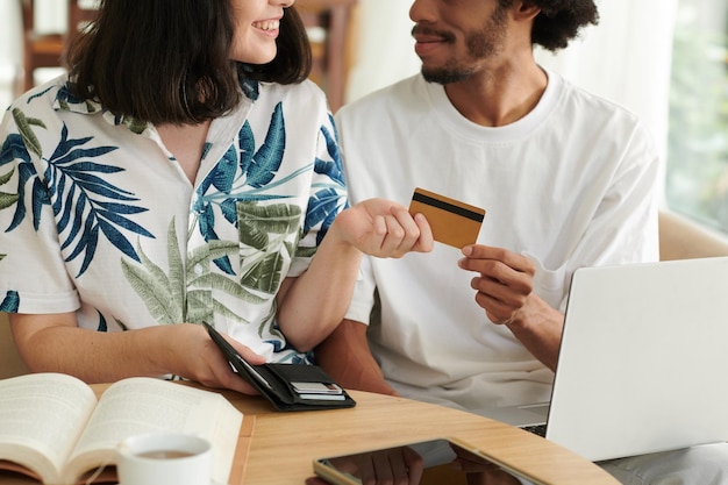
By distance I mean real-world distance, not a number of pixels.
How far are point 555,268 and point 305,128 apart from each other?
0.52 metres

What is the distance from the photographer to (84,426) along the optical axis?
1.11m

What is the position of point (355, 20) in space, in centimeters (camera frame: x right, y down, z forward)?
(-4, -96, 461)

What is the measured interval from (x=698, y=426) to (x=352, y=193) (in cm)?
73

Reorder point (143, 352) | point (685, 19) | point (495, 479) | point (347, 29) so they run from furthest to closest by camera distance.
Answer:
point (347, 29)
point (685, 19)
point (143, 352)
point (495, 479)

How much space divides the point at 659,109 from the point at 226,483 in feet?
8.67

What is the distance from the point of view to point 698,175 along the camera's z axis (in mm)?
3832

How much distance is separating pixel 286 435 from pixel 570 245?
0.84 meters

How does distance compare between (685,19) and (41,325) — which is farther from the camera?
(685,19)

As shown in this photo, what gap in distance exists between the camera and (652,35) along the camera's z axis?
332 centimetres

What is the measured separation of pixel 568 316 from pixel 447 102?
2.41 ft

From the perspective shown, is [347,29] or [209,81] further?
[347,29]

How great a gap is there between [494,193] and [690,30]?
2.20 m

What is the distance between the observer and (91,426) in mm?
1074

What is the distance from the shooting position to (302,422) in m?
1.24

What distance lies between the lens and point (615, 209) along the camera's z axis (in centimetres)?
184

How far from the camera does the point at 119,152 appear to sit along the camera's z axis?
1592 mm

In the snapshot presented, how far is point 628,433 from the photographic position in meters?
1.40

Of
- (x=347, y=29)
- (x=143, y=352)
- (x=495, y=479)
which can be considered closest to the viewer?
(x=495, y=479)

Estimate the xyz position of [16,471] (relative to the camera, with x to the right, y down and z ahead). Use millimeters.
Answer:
(-346, 228, 1058)

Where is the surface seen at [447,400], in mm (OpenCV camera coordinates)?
(143, 272, 1827)

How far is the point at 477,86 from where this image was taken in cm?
194

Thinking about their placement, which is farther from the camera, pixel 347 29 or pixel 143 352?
pixel 347 29
